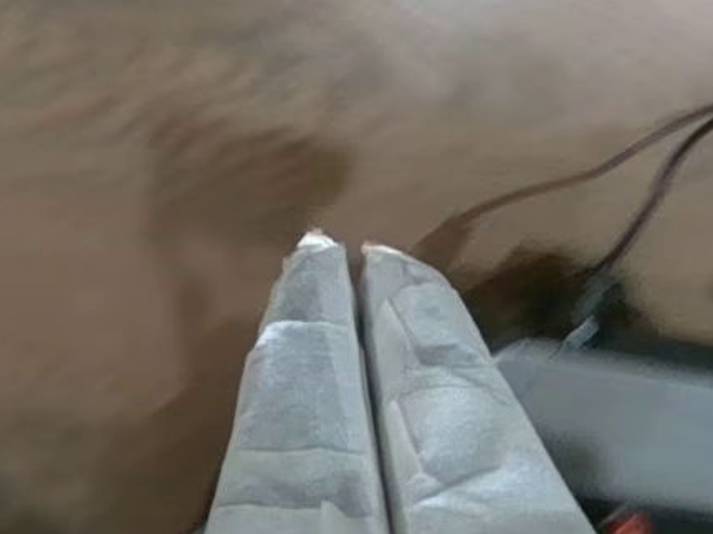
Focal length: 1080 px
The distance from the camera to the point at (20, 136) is 83.7 centimetres.
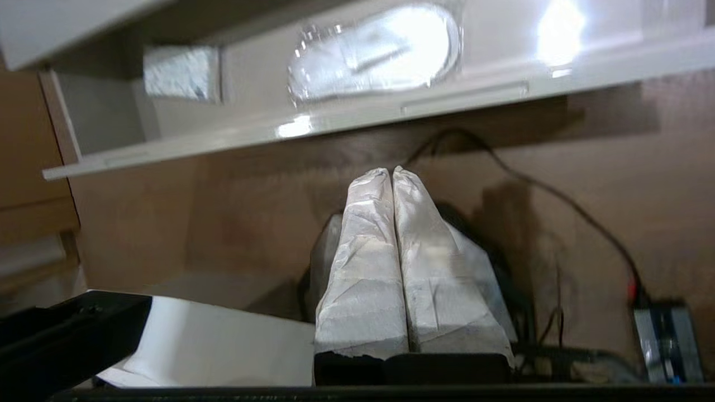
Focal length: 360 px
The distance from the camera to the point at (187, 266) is 154.5 centimetres.
